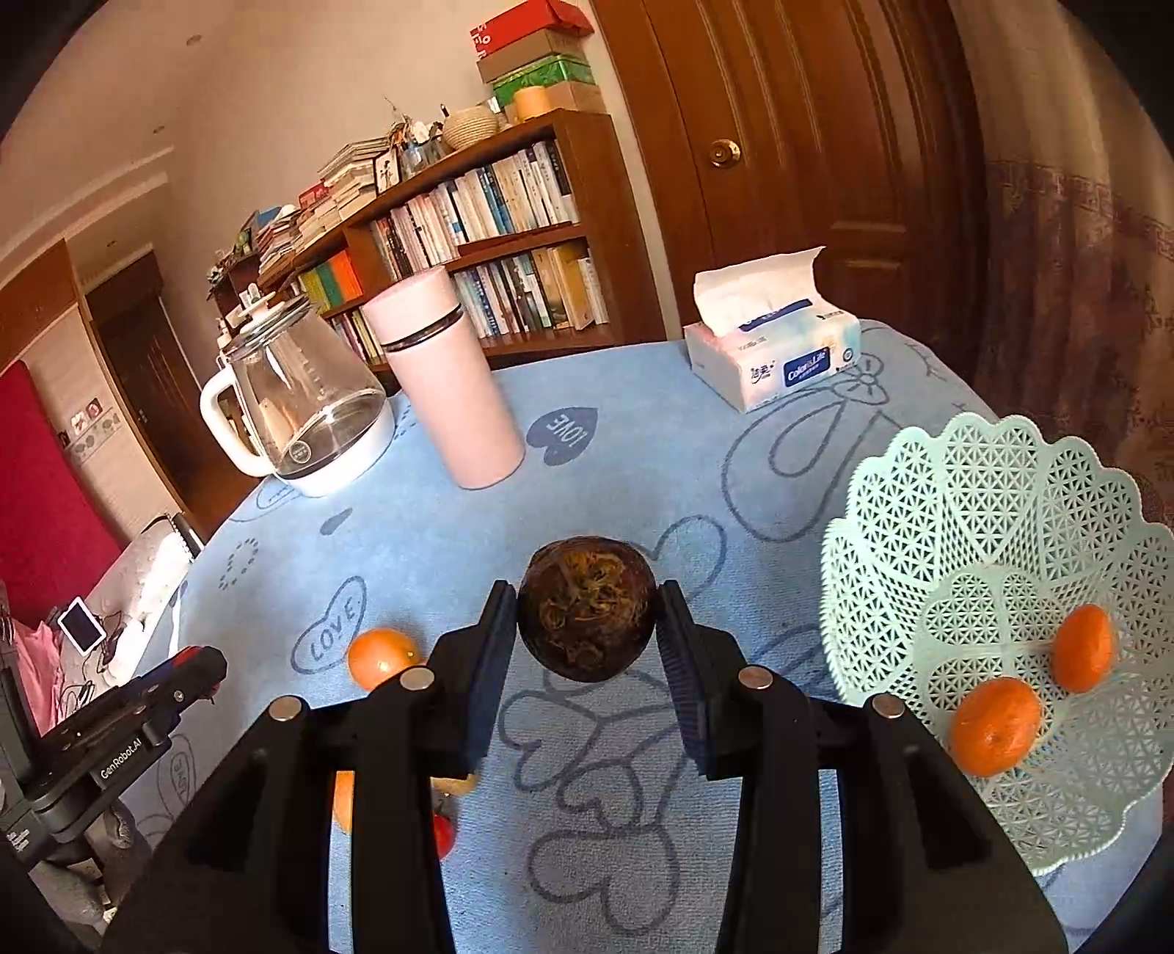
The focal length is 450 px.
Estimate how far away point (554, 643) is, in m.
0.113
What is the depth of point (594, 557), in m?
0.122
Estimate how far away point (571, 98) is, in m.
0.714
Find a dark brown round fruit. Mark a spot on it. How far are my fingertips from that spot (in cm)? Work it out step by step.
Where the fingertips would meet: pixel (586, 605), depth ≈ 12.9 cm
Dark brown round fruit: pixel (588, 591), depth ≈ 11.5 cm
Forward = object depth - fingertip depth = 11.5 - 12.9 = -1.4 cm
Right of the fingertips ≈ 0.1 cm
Down from the fingertips ≈ -0.8 cm
Straight-line distance = √(forward² + right² + down²) = √((-1.4)² + 0.1² + (-0.8)²) = 1.6 cm
